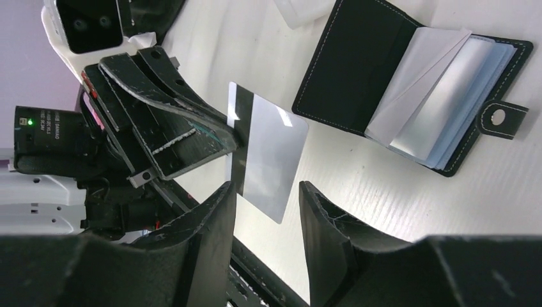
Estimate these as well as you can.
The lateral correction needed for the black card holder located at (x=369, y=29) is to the right.
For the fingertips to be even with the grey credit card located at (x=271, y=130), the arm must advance 24 millimetres.
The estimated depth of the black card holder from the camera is 212 millimetres.
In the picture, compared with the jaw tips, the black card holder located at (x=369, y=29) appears higher.
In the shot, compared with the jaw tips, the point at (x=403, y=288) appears lower.
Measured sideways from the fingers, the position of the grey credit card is 3 millimetres to the right.
